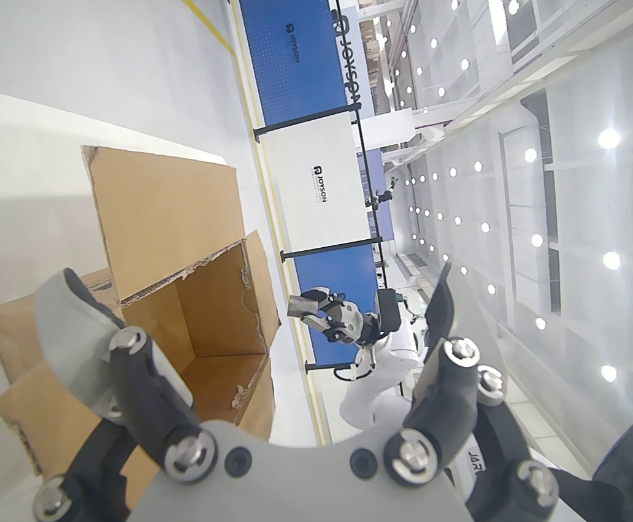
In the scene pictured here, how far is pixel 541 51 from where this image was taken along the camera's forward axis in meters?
3.734

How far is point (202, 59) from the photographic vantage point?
216.4cm

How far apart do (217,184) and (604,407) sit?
582.6 cm

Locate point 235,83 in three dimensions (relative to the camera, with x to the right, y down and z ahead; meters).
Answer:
(-0.808, -1.772, 2.816)

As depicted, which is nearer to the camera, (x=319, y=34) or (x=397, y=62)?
(x=319, y=34)

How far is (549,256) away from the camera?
4.654 metres

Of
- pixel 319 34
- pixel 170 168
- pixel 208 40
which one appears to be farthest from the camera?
pixel 319 34

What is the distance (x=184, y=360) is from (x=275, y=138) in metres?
3.009

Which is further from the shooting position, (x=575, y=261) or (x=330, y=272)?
(x=575, y=261)

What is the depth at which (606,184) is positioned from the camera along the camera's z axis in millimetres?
3518

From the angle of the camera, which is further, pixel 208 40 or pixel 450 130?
pixel 450 130

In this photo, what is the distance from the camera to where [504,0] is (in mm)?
4059

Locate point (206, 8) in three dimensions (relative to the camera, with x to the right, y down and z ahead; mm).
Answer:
(-941, -2168, 2340)

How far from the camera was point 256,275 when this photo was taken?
1.777 feet

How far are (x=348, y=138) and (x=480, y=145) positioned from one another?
3997 mm

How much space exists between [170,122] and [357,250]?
7.324 feet

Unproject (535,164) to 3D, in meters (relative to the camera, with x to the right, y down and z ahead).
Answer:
(3.406, -1.506, 4.542)

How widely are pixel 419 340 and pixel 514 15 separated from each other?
571.4 cm

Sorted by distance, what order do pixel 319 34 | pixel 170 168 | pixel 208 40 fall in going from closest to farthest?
pixel 170 168
pixel 208 40
pixel 319 34

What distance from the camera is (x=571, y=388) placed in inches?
174.05

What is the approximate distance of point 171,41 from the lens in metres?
1.770

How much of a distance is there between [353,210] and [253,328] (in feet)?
9.045

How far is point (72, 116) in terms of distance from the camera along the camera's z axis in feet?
1.183
